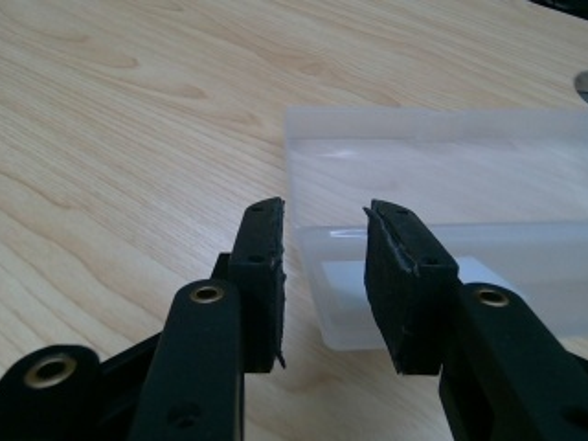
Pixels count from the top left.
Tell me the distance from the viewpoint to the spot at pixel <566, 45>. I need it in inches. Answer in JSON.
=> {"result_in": 11.2}
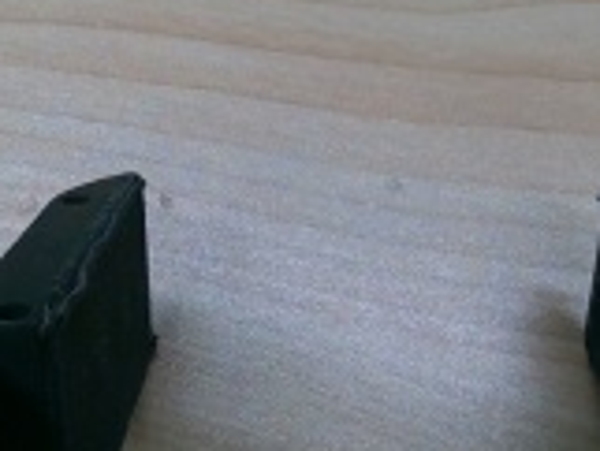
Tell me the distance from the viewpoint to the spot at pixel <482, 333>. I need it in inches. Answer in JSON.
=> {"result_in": 4.2}
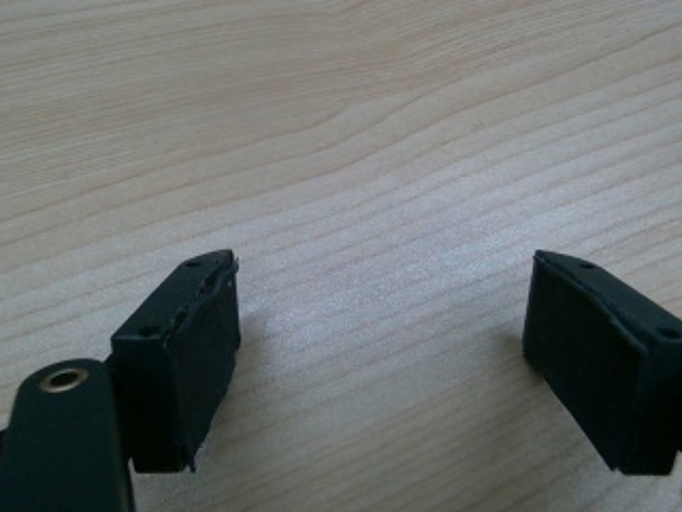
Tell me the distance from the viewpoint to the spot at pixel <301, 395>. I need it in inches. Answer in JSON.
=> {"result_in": 4.0}
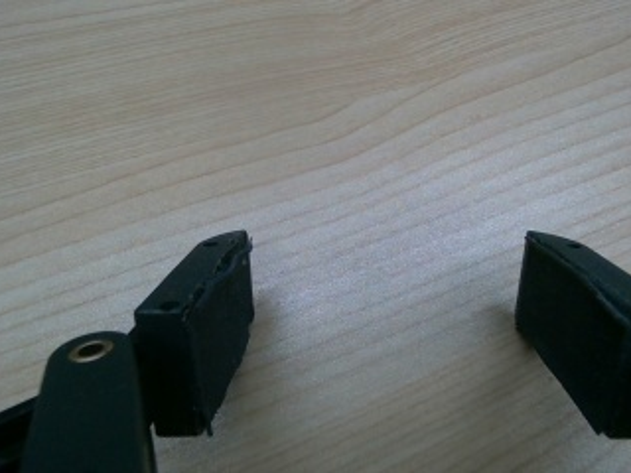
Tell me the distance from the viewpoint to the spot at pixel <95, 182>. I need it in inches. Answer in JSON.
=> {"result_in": 5.2}
